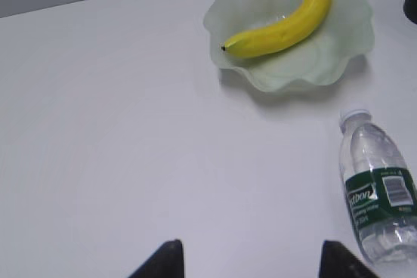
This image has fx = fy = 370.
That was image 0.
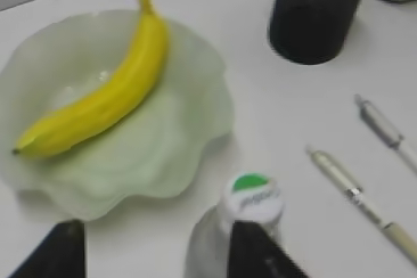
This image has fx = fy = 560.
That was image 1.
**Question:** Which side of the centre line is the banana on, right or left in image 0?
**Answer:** Right

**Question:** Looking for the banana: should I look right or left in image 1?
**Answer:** Left

